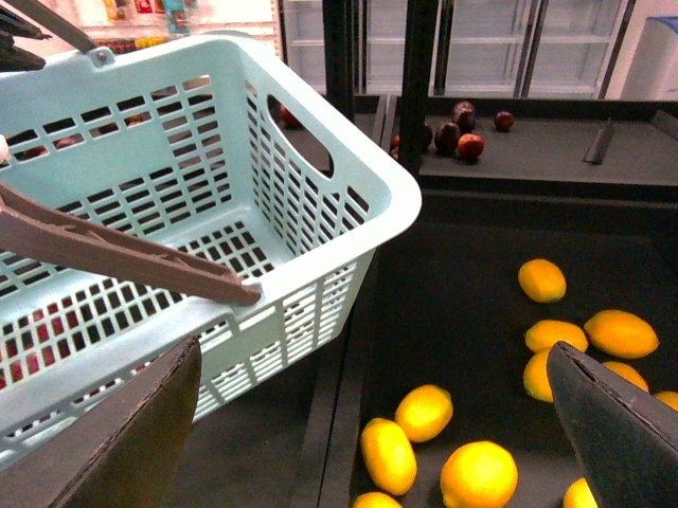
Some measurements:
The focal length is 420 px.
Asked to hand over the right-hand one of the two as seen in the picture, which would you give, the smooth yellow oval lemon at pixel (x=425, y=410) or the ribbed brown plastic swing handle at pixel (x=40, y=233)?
the smooth yellow oval lemon
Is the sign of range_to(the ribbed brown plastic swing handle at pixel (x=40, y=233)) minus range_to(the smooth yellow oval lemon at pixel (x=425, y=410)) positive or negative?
negative
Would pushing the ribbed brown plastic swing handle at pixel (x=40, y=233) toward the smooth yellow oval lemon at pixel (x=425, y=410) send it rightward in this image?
yes
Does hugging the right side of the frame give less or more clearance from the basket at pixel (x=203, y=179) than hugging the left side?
more
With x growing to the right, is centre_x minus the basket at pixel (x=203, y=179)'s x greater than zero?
yes
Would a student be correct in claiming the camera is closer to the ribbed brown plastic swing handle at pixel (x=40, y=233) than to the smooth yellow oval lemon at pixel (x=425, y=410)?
yes
